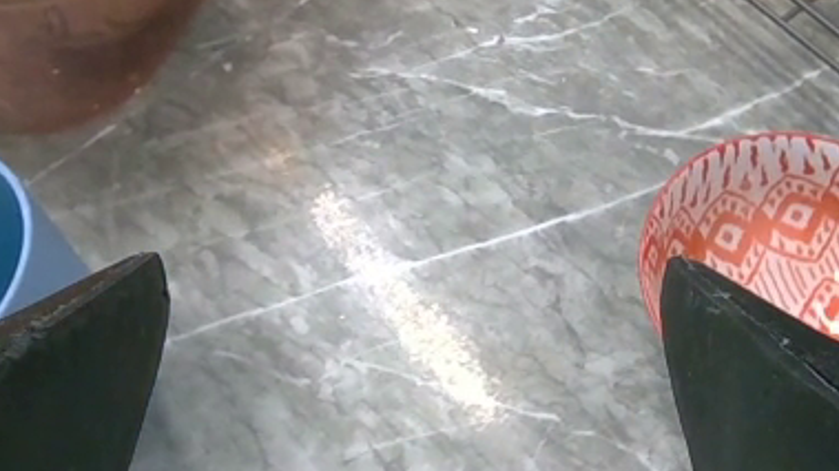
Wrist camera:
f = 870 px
Measuring x from the photo's centre, increasing to the left, is the red-patterned ceramic bowl near (800, 217)'s horizontal error negative or positive? negative
For a narrow frame that holds only half the photo, left or right, which half should go in so the red-patterned ceramic bowl near (800, 217) is included? right
